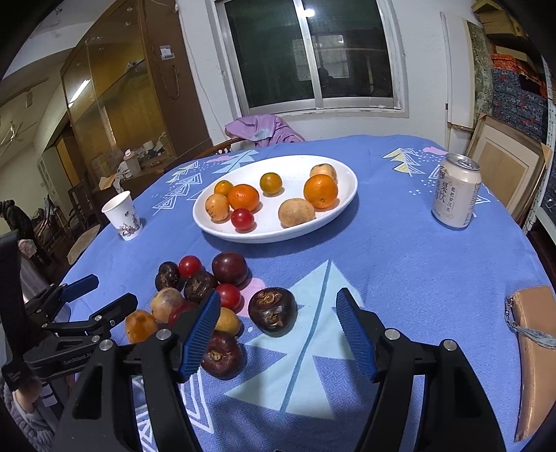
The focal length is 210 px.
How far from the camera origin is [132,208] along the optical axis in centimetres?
35.1

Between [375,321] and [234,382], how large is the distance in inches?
5.15

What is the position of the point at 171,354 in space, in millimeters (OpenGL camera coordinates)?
(-42, -46, -66)

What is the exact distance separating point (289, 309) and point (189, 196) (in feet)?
1.26

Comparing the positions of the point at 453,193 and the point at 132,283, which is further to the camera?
the point at 132,283

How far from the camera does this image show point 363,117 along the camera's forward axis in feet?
3.65

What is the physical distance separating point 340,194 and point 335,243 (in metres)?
0.10

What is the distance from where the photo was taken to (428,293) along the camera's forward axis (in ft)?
0.56

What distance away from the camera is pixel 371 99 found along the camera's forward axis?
1104 millimetres

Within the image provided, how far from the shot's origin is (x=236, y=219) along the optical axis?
10.82 inches

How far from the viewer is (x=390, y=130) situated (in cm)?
110.5

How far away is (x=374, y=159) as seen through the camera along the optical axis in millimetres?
413

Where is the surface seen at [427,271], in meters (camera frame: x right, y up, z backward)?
(0.160, -0.037, -0.189)

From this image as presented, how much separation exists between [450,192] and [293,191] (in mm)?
245

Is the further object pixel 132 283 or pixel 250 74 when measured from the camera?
pixel 250 74

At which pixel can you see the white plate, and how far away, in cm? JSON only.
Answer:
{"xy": [342, 205], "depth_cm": 24.3}

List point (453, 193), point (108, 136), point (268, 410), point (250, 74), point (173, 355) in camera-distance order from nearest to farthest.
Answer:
1. point (173, 355)
2. point (268, 410)
3. point (453, 193)
4. point (250, 74)
5. point (108, 136)

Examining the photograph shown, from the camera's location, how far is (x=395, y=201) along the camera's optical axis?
294 millimetres
